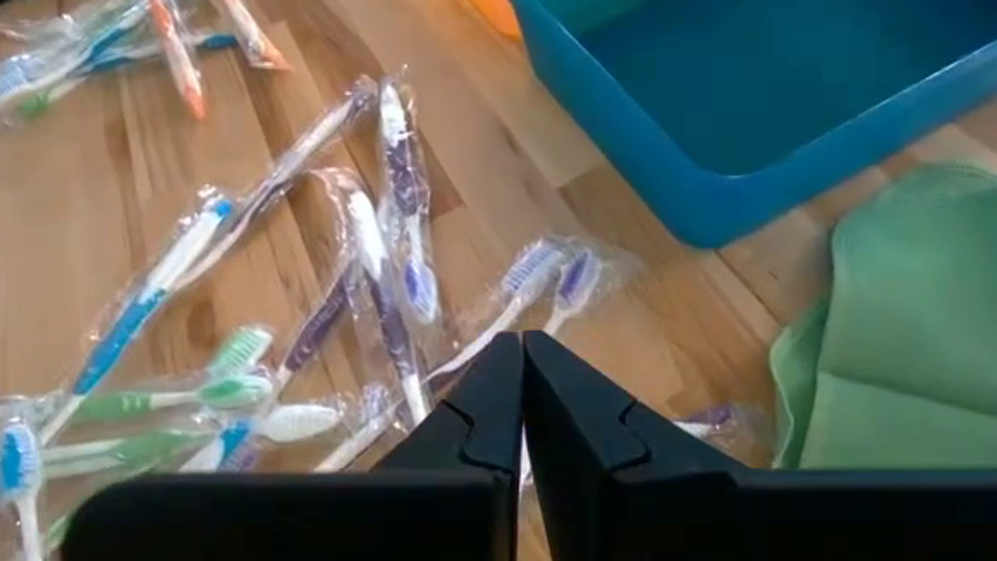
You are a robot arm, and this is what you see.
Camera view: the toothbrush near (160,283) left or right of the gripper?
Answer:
Left
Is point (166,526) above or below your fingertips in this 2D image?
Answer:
Below
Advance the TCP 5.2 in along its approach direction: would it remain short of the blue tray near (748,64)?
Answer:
Yep
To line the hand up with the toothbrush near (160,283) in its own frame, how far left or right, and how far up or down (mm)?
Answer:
174 mm to the left, 59 mm down
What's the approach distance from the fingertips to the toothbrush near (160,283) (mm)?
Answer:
168 mm
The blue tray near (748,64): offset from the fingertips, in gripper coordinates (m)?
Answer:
0.138 m to the right, 0.047 m up, 0.226 m forward
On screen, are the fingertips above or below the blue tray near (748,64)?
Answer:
Below
